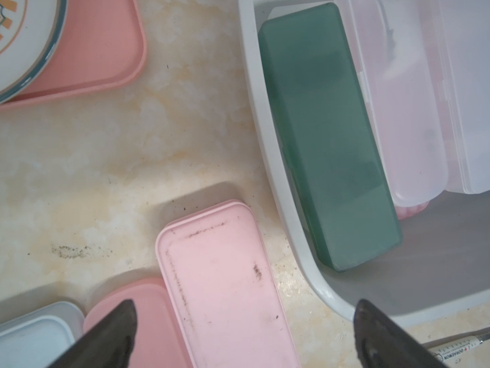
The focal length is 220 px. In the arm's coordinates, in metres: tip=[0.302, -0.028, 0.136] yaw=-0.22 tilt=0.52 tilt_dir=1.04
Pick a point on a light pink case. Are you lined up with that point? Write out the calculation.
Light pink case: at (222, 279)
Spot straight below the gripper: (218, 243)
Gap right in the image ~ 0.003 m
Gap up in the image ~ -0.029 m
Image right, in the arm's axes = (cos(yaw), sin(yaw)) = (cos(-0.22), sin(-0.22)) = (0.976, -0.218)
Image up, in the arm's axes = (-sin(yaw), cos(yaw)) = (0.218, 0.976)
Move = gap right * image right + gap up * image up = 0.003 * (0.976, -0.218) + (-0.029) * (0.218, 0.976) = (-0.003, -0.029) m
New position = tip + move = (0.302, -0.028) + (-0.003, -0.029) = (0.299, -0.057) m
Length of the move = sqrt((-0.003)**2 + (-0.029)**2) = 0.029 m
Lined up (within 0.02 m)? 0.029 >= 0.02, so no
